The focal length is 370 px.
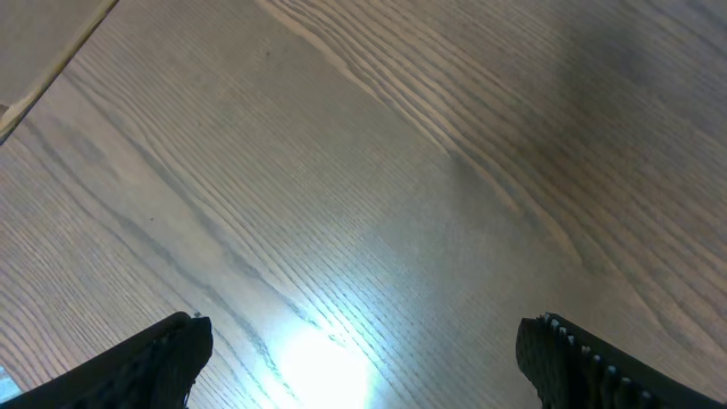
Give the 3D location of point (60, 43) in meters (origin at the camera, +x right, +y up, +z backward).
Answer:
(-0.323, 0.171, -0.386)

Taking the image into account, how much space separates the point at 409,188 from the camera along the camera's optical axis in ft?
1.056

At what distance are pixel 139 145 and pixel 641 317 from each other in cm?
47.5

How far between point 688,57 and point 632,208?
131mm

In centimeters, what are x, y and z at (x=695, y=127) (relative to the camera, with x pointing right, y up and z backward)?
(26.1, 6.1, -28.9)

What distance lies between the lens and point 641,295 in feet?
0.933

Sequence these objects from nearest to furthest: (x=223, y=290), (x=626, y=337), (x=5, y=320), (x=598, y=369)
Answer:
(x=598, y=369) → (x=626, y=337) → (x=223, y=290) → (x=5, y=320)

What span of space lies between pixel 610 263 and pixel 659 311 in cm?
4.9

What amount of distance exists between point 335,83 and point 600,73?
8.93 inches

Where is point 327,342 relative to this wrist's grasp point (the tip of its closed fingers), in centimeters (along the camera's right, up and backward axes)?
(-3.3, -8.6, -22.6)

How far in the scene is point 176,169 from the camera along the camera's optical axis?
361 millimetres

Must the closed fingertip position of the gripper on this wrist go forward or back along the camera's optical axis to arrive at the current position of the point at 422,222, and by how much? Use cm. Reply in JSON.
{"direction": "forward", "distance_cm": 22.2}

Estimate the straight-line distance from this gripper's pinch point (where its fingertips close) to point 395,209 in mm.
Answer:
230

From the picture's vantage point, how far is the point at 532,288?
29.8 cm

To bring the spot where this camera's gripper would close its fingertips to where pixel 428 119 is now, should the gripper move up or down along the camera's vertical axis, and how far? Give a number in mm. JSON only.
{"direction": "up", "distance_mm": 109}

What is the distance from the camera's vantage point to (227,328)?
1.109ft

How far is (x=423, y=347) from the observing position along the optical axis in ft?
1.010

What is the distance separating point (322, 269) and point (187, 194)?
0.152 m

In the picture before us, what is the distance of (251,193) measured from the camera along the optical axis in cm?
34.6

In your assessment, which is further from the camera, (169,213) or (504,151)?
(169,213)

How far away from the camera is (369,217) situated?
0.325 m

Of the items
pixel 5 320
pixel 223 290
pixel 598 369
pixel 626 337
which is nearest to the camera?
pixel 598 369

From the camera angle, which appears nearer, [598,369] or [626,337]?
[598,369]

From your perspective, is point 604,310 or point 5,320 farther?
point 5,320

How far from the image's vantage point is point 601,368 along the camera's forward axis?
0.224ft

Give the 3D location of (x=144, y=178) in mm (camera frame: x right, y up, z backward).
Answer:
(-221, 26, -367)

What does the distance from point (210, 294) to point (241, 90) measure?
0.198m
